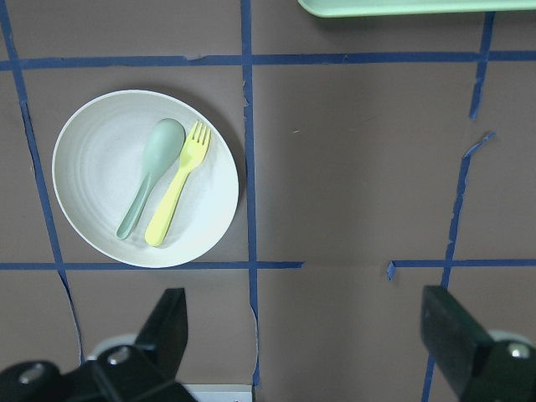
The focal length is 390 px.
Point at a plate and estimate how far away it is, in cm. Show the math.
Location: (92, 175)
Edge pixels: (77, 111), (212, 246)
Apparent size = sqrt((212 - 77)^2 + (246 - 111)^2) = 191 px
Actual size: about 19.7 cm
Depth = focal length * actual size / apparent size = 390 * 19.7 / 191 = 40.2 cm
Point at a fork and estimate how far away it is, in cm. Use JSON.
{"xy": [177, 186], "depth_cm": 43.1}
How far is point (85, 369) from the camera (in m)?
0.098
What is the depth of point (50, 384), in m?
0.091
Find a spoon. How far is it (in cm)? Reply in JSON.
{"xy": [150, 172], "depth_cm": 42.0}
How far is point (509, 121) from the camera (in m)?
0.415
